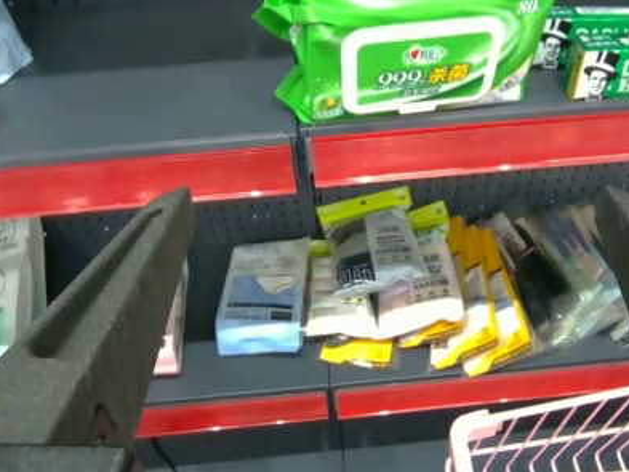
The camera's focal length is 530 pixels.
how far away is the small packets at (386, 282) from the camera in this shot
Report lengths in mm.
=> 709 millimetres
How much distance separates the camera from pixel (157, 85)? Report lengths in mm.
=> 489 millimetres
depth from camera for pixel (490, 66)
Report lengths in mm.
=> 366 millimetres
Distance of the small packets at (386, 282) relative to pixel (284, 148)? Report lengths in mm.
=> 349 millimetres
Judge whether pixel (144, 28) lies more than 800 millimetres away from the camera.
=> No
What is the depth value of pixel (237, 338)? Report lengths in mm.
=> 735 millimetres
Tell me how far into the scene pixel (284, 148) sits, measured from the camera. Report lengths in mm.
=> 409 millimetres
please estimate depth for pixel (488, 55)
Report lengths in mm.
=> 358 millimetres
